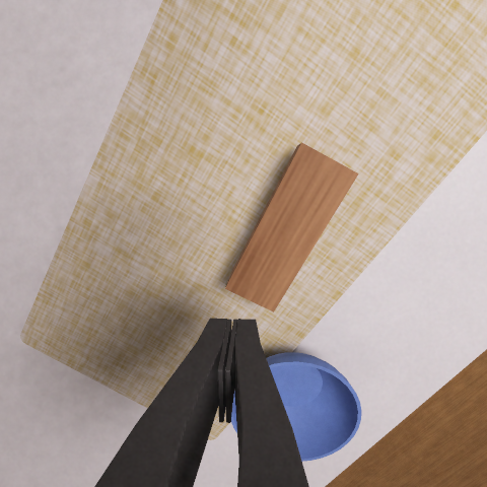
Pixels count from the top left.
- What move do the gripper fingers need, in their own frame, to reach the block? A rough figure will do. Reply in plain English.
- To bring the fingertips to the block, the gripper must move 3 centimetres to the right, 4 centimetres up and 7 centimetres forward.
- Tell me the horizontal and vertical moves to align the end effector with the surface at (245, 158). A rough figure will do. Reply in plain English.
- Centering the claw on the surface at (245, 158) means moving it 0 centimetres to the right and 8 centimetres up.
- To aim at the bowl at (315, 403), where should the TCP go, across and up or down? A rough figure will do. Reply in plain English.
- In its own frame, the gripper should go toward the bowl by 7 centimetres to the right and 15 centimetres down.
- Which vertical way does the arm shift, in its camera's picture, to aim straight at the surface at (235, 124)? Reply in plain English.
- Pointing the TCP at the surface at (235, 124) means moving it in the image up.
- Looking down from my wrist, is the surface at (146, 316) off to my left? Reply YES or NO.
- YES
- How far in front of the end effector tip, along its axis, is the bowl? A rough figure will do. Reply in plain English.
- The axial distance from the jaws to the bowl is 10 centimetres.
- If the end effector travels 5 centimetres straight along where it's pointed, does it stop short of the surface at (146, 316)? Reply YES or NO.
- YES
